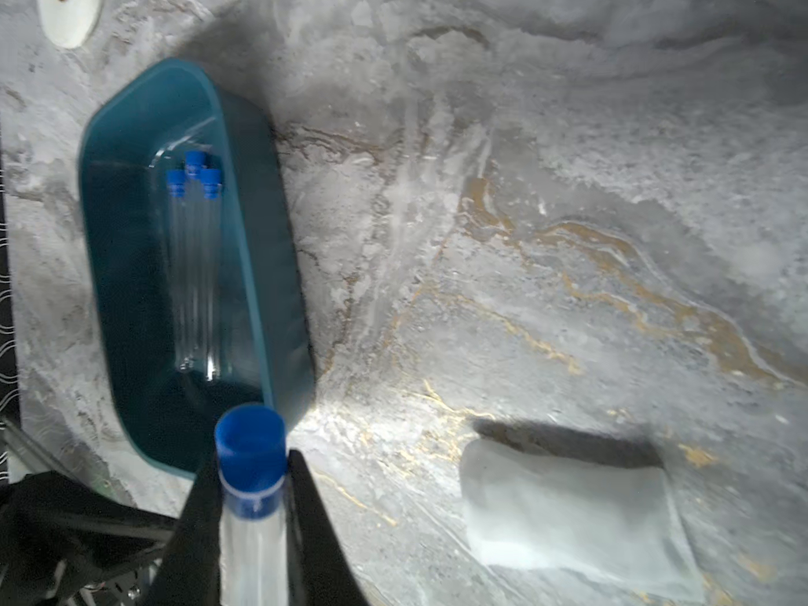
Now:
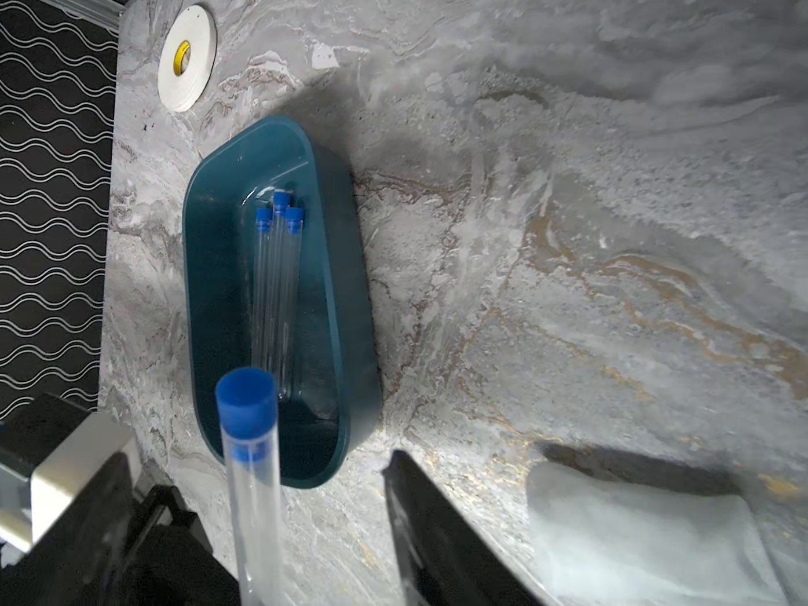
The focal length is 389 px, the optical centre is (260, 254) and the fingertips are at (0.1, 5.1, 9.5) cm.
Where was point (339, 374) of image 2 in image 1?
[263, 361]
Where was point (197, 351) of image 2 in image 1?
[108, 335]
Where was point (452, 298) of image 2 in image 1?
[385, 270]
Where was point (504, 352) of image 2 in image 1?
[438, 328]
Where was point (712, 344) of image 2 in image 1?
[645, 317]
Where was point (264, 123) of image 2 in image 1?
[163, 67]
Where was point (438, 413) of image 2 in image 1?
[371, 391]
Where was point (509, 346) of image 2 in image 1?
[443, 321]
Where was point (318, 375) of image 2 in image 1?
[246, 354]
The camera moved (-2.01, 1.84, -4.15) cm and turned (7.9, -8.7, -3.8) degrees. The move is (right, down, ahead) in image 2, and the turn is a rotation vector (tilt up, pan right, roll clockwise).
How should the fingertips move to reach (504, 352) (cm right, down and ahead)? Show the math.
Same point in image 1: (438, 328)
Lens distortion: small
Without the rotation = (438, 328) rotated by (-7.9, 8.7, 3.8) degrees = (517, 410)
Parallax in y = 410 - 352 = 58 px
Pixels from centre = 410 - 254 = 156 px
Depth = (focal length × move down - pixels from centre × move ahead) / parallax = (389 × 1.84 - 156 × (-4.15)) / 58 = (715.76 - (-647.4)) / 58 = 1363.16 / 58 = 23.5 cm
Right of the camera ≈ 14.8 cm
Down from the camera ≈ 5.5 cm
From the fingertips = (right, down, depth) - fingertips = (14.8, 5.5, 23.5) - (0.1, 5.1, 9.5) = (14.7, 0.4, 14.0) cm
Between the fingers? no
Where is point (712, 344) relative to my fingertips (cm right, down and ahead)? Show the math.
Same point in image 1: (645, 317)
Lens distortion: small
Without the rotation = (645, 317) rotated by (-7.9, 8.7, 3.8) degrees = (797, 427)
Parallax in x = 797 - 712 = 85 px
Pixels from centre = 797 - 260 = 537 px
Depth = (focal length × move right - pixels from centre × move ahead) / parallax = (389 × (-2.01) - 537 × (-4.15)) / 85 = (-781.89 - (-2228.55)) / 85 = 1446.66 / 85 = 17.0 cm
Right of the camera ≈ 19.8 cm
Down from the camera ≈ 3.7 cm
From the fingertips = (right, down, depth) - fingertips = (19.8, 3.7, 17.0) - (0.1, 5.1, 9.5) = (19.7, -1.4, 7.5) cm
Between the fingers? no
